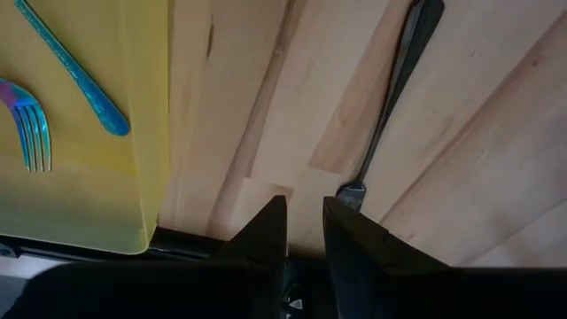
Q1. lateral delta fingertips to the handle near (112, 120)
A. 0.134 m to the left B. 0.134 m to the right
A1. A

Q2. Give the horizontal offset in the image from the fingertips to the dark utensil.
A. 0.067 m to the left B. 0.067 m to the right
A2. B

Q3. What's the approach-axis offset to the dark utensil from the fingertips?
A. 0.081 m B. 0.154 m C. 0.043 m D. 0.292 m
A3. A

